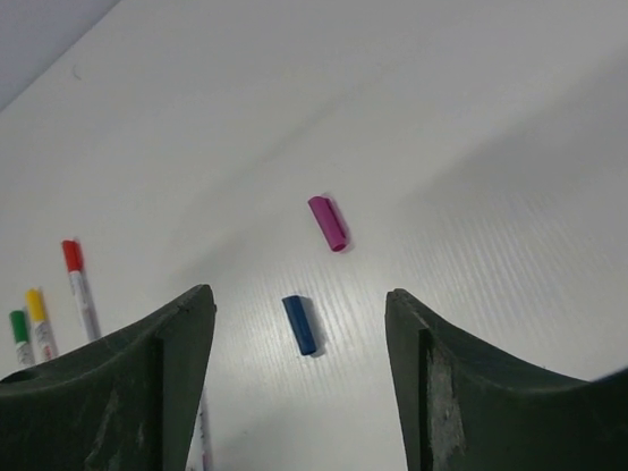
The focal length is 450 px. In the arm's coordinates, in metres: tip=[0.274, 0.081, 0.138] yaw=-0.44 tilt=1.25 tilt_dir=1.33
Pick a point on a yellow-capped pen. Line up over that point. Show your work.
Yellow-capped pen: pixel (34, 303)
Going straight down, the gripper lands at: (427, 332)
Gap right in the picture ≈ -0.403 m
Gap up in the picture ≈ 0.048 m
Picture right, in the arm's axes = (cos(yaw), sin(yaw)) = (cos(-0.44), sin(-0.44)) = (0.905, -0.426)
Picture up, in the arm's axes = (-sin(yaw), cos(yaw)) = (0.426, 0.905)
Move = gap right × picture right + gap up × picture up = -0.403 × (0.905, -0.426) + 0.048 × (0.426, 0.905) = (-0.344, 0.215) m
New position = tip + move = (0.274, 0.081) + (-0.344, 0.215) = (-0.070, 0.296) m
Distance to move = √((-0.344)² + 0.215²) = 0.406 m
Lined up to begin with (within 0.02 m)? 0.406 ≥ 0.02, so no
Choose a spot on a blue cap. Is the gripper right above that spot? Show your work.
Blue cap: pixel (294, 305)
Going straight down, the gripper lands at: (427, 332)
Gap right in the picture ≈ -0.085 m
Gap up in the picture ≈ 0.021 m
Picture right, in the arm's axes = (cos(yaw), sin(yaw)) = (cos(-0.44), sin(-0.44)) = (0.905, -0.426)
Picture up, in the arm's axes = (-sin(yaw), cos(yaw)) = (0.426, 0.905)
Move = gap right × picture right + gap up × picture up = -0.085 × (0.905, -0.426) + 0.021 × (0.426, 0.905) = (-0.068, 0.055) m
New position = tip + move = (0.274, 0.081) + (-0.068, 0.055) = (0.206, 0.136) m
Distance to move = √((-0.068)² + 0.055²) = 0.087 m
Lined up (within 0.02 m)? 0.087 ≥ 0.02, so no
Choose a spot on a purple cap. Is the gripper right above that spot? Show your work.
Purple cap: pixel (322, 205)
Going straight down, the gripper lands at: (427, 332)
Gap right in the picture ≈ -0.065 m
Gap up in the picture ≈ 0.088 m
Picture right, in the arm's axes = (cos(yaw), sin(yaw)) = (cos(-0.44), sin(-0.44)) = (0.905, -0.426)
Picture up, in the arm's axes = (-sin(yaw), cos(yaw)) = (0.426, 0.905)
Move = gap right × picture right + gap up × picture up = -0.065 × (0.905, -0.426) + 0.088 × (0.426, 0.905) = (-0.021, 0.107) m
New position = tip + move = (0.274, 0.081) + (-0.021, 0.107) = (0.253, 0.188) m
Distance to move = √((-0.021)² + 0.107²) = 0.109 m
Lined up (within 0.02 m)? 0.109 ≥ 0.02, so no
